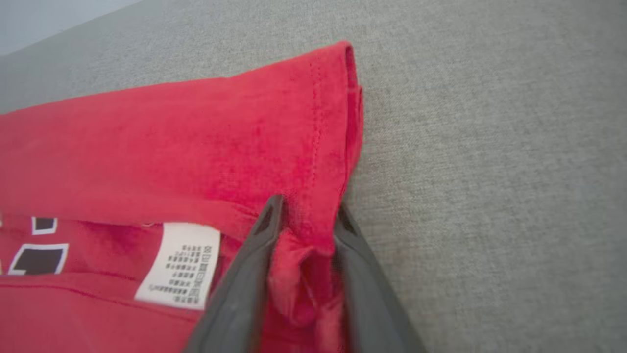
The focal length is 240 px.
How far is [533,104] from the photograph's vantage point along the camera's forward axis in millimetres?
98

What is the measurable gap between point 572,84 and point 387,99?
0.079 m

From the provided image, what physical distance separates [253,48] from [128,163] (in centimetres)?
9.8

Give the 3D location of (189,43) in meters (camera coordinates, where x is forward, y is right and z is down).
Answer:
(0.165, -0.087, -0.106)

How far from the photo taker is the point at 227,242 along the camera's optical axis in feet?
0.327

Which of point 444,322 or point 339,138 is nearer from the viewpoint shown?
point 444,322

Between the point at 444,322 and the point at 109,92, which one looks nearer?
the point at 444,322

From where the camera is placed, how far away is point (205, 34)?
0.547 ft

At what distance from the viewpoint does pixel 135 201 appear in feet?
0.370

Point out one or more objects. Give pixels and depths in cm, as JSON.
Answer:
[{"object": "white care label", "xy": [178, 265], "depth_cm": 9.7}]

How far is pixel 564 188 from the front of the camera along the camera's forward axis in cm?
8.3

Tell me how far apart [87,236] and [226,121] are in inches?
3.41

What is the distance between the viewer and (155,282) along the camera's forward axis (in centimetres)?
9.5

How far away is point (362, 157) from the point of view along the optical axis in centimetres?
10.3

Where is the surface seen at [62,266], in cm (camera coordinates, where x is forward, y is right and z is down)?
(10.8, -11.9, 3.4)

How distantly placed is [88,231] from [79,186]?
29 millimetres

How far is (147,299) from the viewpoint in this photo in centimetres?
9.1

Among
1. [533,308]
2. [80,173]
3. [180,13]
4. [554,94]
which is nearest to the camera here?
[533,308]
